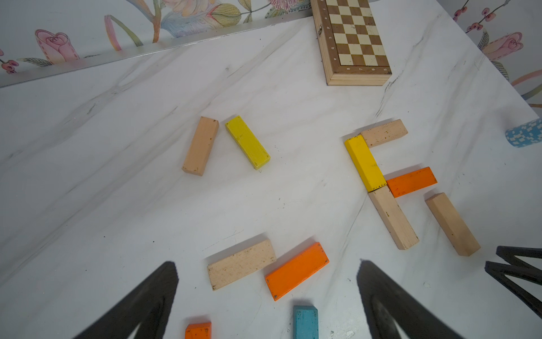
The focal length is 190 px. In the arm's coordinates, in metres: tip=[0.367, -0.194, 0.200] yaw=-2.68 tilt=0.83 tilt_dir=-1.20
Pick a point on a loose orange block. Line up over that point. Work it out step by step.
Loose orange block: pixel (296, 270)
Spot straight below the gripper: (255, 252)
Gap right in the picture ≈ 0.055 m
Gap up in the picture ≈ -0.021 m
Picture right, in the arm's axes = (cos(yaw), sin(yaw)) = (cos(-2.68), sin(-2.68)) = (-0.895, -0.445)
Picture up, in the arm's axes = (-sin(yaw), cos(yaw)) = (0.445, -0.895)
Move = gap right · picture right + gap up · picture up = 0.055 · (-0.895, -0.445) + (-0.021) · (0.445, -0.895) = (-0.059, -0.006) m
Goal = tip + move = (0.367, -0.194) + (-0.059, -0.006) = (0.308, -0.200) m
Length of the move = √((-0.059)² + (-0.006)²) = 0.059 m
Lined up to begin with (within 0.02 m)? 0.059 ≥ 0.02, so no
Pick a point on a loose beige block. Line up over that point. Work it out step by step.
Loose beige block: pixel (242, 264)
Spot straight below the gripper: (255, 252)
Gap right in the picture ≈ -0.018 m
Gap up in the picture ≈ -0.013 m
Picture right, in the arm's axes = (cos(yaw), sin(yaw)) = (cos(-2.68), sin(-2.68)) = (-0.895, -0.445)
Picture up, in the arm's axes = (-sin(yaw), cos(yaw)) = (0.445, -0.895)
Move = gap right · picture right + gap up · picture up = -0.018 · (-0.895, -0.445) + (-0.013) · (0.445, -0.895) = (0.010, 0.020) m
Goal = tip + move = (0.367, -0.194) + (0.010, 0.020) = (0.377, -0.174) m
Length of the move = √(0.010² + 0.020²) = 0.022 m
Lined up to begin with (within 0.02 m)? 0.022 ≥ 0.02, so no
